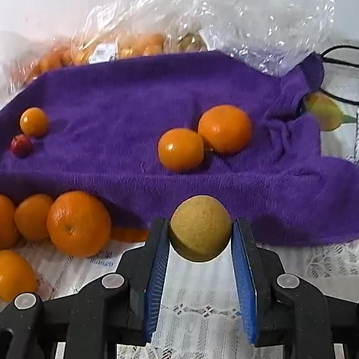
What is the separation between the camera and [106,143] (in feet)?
0.856

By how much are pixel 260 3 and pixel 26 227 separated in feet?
1.061

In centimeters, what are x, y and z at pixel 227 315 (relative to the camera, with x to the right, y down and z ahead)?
(2.3, 7.1, 13.7)

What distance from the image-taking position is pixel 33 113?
0.921ft

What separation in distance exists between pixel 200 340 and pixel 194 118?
18.7 cm

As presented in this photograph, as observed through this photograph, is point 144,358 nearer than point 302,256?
Yes

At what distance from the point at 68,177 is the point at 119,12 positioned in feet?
1.179

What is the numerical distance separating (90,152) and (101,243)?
11.1cm

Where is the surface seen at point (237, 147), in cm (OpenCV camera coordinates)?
(4.2, -2.3, 20.8)

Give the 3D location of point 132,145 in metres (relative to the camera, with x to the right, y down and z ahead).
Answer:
(-0.042, -0.029, 0.251)

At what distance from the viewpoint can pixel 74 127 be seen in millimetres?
295

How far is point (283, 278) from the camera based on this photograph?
78mm

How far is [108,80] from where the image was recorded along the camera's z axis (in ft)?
1.134

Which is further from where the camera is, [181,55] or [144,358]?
[181,55]

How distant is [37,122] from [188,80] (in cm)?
17.6

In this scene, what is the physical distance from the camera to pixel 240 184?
15.1 cm

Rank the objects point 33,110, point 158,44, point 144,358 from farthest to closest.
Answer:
1. point 158,44
2. point 33,110
3. point 144,358

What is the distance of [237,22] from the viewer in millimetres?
296

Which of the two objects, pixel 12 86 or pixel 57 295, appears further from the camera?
pixel 12 86

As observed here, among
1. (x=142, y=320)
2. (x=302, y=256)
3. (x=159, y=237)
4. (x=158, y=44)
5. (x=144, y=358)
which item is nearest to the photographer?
(x=142, y=320)

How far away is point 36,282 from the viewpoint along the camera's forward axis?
0.161 metres

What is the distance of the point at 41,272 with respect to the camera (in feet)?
0.575

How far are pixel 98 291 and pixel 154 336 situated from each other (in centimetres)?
7.9
